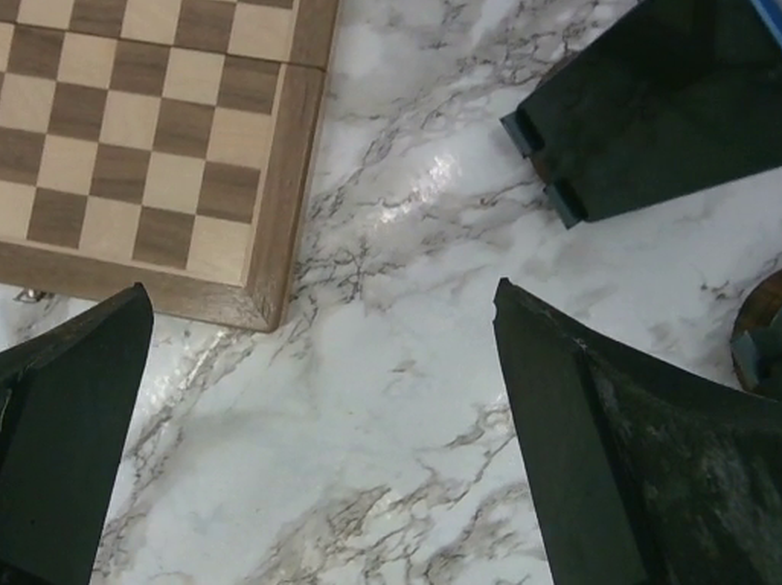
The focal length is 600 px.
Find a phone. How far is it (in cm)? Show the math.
Position in the image: (701, 93)
Endpoints: (614, 26), (718, 183)
Apparent span = √((718 - 614)² + (183 - 26)²) = 188 px
Physical span ≈ 6.8 cm
Distance from the camera = focal length × physical span / apparent span = 600 × 6.8 / 188 = 21.7 cm
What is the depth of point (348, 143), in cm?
34.3
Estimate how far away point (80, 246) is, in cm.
32.5
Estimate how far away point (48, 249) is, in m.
0.326
